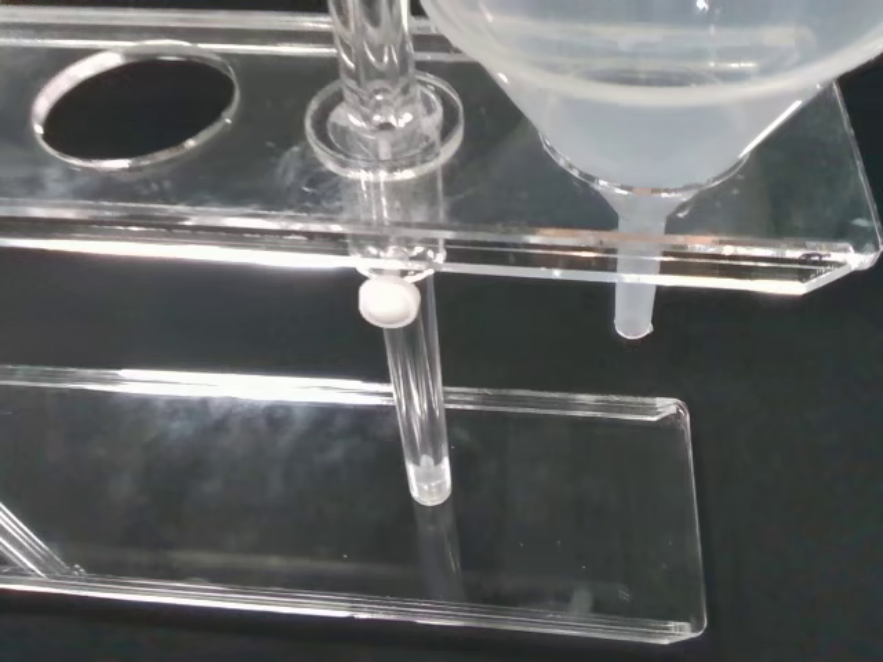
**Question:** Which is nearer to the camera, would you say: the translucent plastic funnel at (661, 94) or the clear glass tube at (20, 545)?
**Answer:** The translucent plastic funnel.

